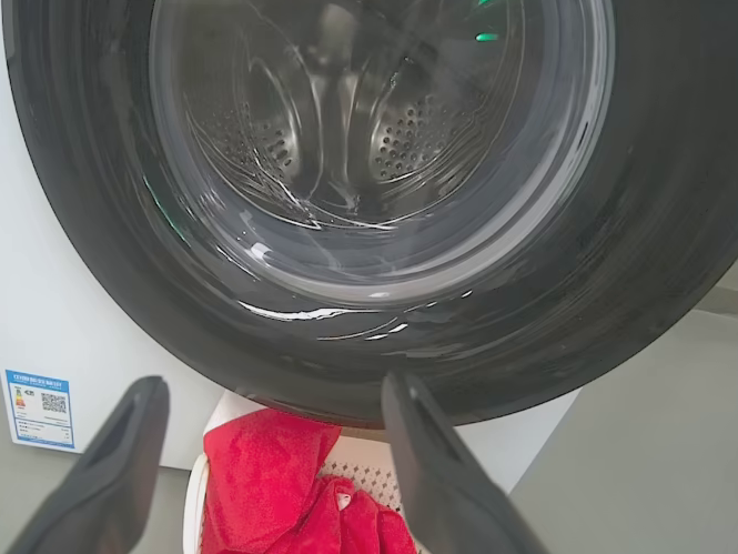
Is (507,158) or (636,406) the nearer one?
(507,158)

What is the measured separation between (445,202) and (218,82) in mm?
211

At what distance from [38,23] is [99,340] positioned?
0.962 feet

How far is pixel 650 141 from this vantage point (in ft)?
1.28

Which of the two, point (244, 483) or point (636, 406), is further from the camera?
point (636, 406)

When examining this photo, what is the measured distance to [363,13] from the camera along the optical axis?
40.6 centimetres

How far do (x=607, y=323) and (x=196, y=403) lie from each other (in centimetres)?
38.5

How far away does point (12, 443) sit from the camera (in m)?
0.59

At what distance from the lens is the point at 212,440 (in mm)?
490

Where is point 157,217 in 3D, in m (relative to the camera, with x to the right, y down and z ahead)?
(-0.168, -0.049, 0.413)

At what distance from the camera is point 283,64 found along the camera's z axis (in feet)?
1.39

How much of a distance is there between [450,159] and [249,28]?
18.9 cm

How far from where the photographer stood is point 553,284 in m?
0.44

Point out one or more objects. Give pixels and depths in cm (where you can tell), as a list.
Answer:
- door (674, 192)
- clothes (295, 537): 49.5 cm

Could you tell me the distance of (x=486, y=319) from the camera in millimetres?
457

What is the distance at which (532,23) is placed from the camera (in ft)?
1.33

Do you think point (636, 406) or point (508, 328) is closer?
point (508, 328)

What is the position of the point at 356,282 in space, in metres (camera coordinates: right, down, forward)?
(-0.011, 0.005, 0.476)
